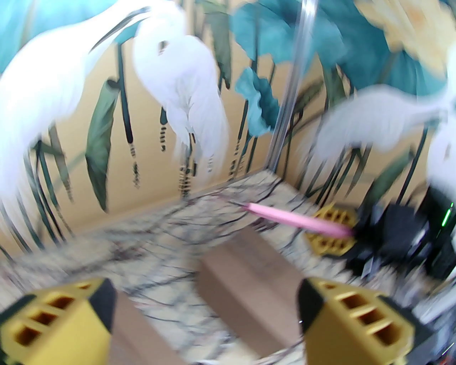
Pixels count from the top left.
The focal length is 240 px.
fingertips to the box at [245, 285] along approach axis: 0.17 m
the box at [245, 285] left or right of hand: Right
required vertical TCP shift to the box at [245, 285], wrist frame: Down by 0.24 m
